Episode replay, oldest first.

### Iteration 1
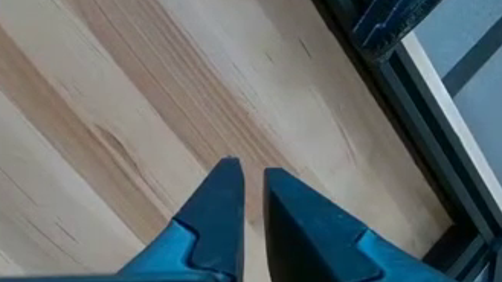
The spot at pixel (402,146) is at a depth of 29.2 centimeters.

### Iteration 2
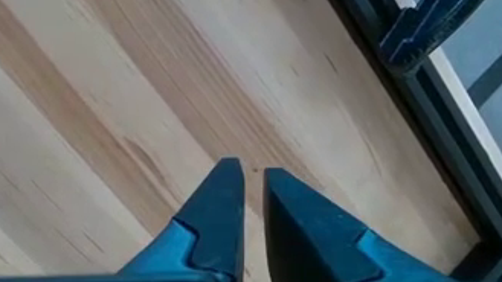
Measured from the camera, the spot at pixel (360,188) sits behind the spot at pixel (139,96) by 5.5 centimeters.
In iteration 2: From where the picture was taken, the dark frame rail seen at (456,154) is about 28.0 centimeters away.
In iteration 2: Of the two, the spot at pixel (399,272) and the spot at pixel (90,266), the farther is the spot at pixel (90,266).
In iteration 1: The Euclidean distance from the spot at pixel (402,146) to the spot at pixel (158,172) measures 14.4 centimeters.
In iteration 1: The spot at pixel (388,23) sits 23.8 centimeters from the camera.
